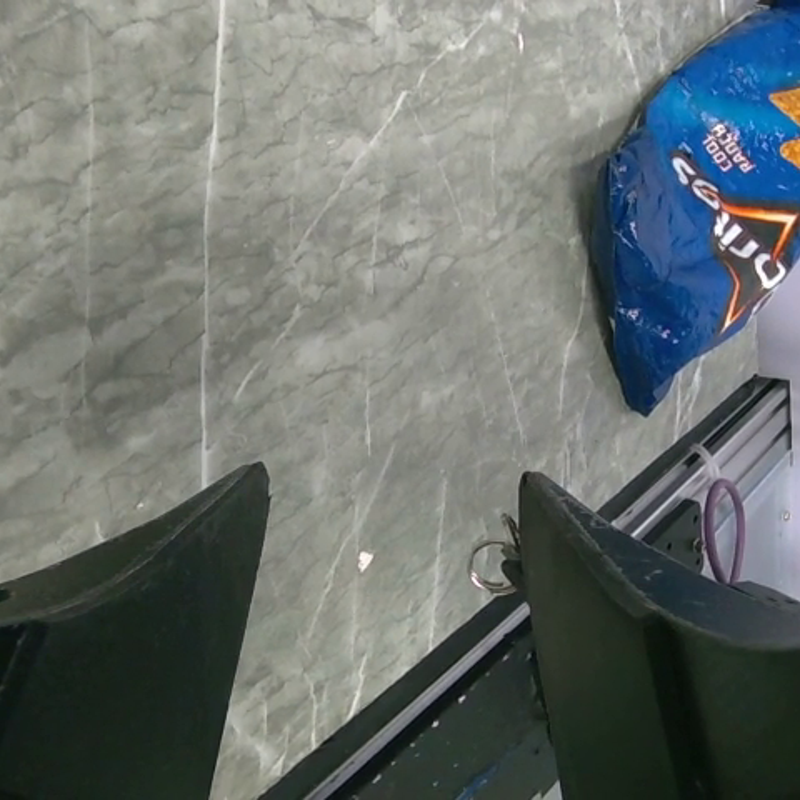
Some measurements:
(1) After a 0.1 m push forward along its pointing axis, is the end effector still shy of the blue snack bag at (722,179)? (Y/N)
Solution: Y
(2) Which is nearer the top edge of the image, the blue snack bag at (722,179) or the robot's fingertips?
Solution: the blue snack bag at (722,179)
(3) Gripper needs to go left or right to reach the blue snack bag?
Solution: right
